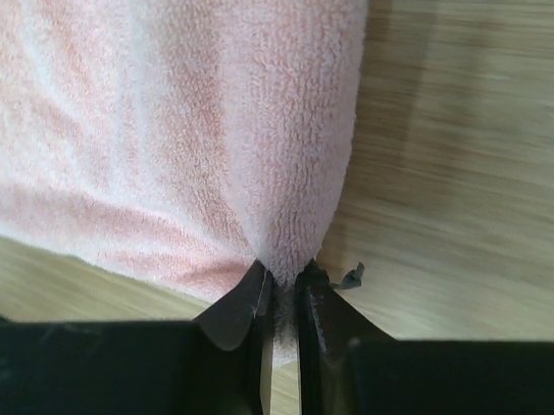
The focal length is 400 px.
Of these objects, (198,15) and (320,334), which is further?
(198,15)

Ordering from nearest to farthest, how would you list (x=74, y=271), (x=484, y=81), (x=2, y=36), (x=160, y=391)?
(x=160, y=391)
(x=484, y=81)
(x=2, y=36)
(x=74, y=271)

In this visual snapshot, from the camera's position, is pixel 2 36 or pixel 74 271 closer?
pixel 2 36

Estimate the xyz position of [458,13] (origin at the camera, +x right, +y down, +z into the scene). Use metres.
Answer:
(0.047, -0.050, 0.102)

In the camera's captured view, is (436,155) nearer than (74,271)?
Yes

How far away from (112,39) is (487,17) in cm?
12.4

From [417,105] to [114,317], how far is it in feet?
0.81

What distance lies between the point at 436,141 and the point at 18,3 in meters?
0.17

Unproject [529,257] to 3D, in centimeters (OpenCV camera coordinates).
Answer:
(8.0, 1.6, 12.2)

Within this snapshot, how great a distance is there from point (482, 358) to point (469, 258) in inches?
4.40

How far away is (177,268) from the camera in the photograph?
18.0cm

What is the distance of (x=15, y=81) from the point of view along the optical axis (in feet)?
0.62

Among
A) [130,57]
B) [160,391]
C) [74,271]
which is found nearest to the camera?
[160,391]

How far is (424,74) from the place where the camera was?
0.11m

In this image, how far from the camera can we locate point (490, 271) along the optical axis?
130 millimetres

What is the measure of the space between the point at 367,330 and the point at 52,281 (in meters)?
0.29

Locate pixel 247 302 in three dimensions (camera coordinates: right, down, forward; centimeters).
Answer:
(-0.7, 2.3, 9.5)

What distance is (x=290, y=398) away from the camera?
0.22 metres

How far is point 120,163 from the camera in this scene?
17.0cm

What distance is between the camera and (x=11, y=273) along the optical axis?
32.7 cm

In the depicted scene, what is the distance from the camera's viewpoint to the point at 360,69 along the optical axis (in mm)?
120

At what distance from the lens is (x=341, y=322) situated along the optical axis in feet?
0.27

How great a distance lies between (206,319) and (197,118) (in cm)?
8.1
